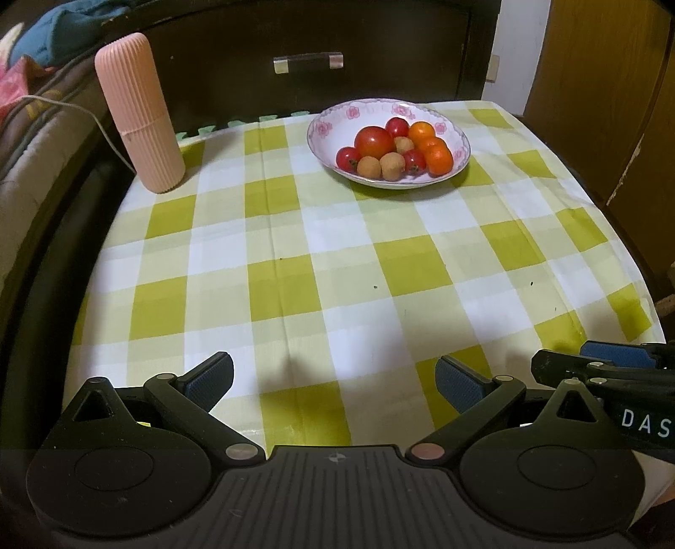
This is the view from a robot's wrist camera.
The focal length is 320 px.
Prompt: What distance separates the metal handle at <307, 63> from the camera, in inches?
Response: Relative to the camera, the metal handle at <307, 63> sits at a depth of 13.3 in.

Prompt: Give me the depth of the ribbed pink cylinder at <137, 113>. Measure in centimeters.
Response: The ribbed pink cylinder at <137, 113> sits 23.1 cm from the camera.

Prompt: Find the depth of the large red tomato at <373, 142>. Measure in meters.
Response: The distance from the camera to the large red tomato at <373, 142> is 0.306 m.

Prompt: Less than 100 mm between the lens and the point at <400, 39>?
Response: no

